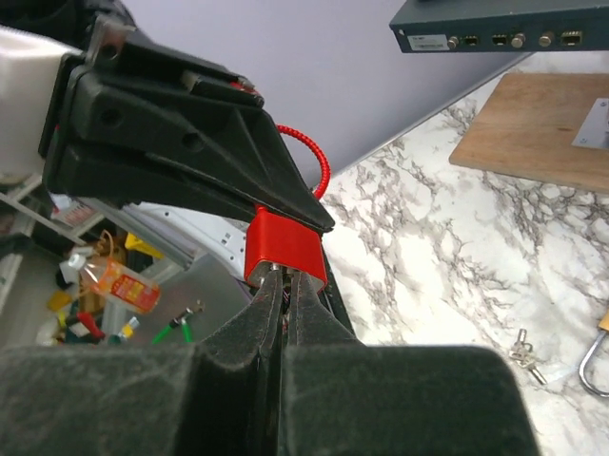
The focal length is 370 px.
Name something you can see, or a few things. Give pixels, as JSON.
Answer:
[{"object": "red cable", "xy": [319, 156]}]

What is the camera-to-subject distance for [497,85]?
0.71 metres

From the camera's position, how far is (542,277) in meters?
0.49

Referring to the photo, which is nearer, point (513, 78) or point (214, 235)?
point (214, 235)

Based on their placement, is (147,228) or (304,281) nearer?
(304,281)

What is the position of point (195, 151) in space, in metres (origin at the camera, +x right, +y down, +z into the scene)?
(-0.049, -0.035, 0.164)

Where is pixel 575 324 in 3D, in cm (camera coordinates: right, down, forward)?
(32.4, 11.4, 44.6)

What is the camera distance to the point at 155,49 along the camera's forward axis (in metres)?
0.17

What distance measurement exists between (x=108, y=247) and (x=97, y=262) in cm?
166.5

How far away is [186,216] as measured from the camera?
50.2cm

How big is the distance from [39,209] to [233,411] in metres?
2.90

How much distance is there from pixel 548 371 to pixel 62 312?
8.997 feet

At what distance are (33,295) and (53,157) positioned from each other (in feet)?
9.56

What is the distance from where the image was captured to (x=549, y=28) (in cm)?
32.4

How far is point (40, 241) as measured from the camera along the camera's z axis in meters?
2.58

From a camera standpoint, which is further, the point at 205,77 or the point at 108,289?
the point at 108,289

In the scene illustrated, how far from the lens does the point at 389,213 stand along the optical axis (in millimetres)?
685

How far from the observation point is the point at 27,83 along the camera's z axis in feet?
0.46
